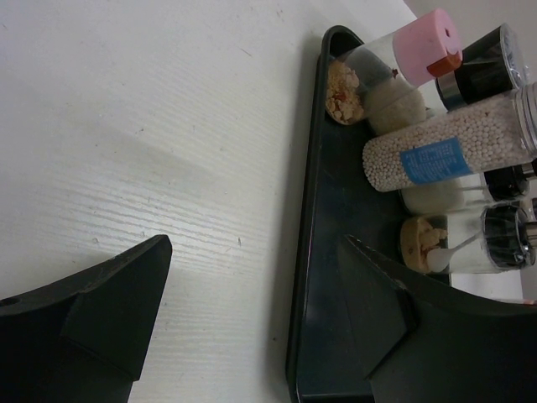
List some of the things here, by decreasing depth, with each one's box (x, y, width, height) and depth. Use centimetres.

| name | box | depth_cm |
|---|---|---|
| jar with black lid | [400, 160, 137, 55] | 30.5 |
| clear bottle of beads | [326, 9, 136, 116] | 27.8 |
| black plastic tray | [286, 26, 123, 377] | 25.5 |
| clear bottle of beads | [362, 83, 175, 108] | 24.6 |

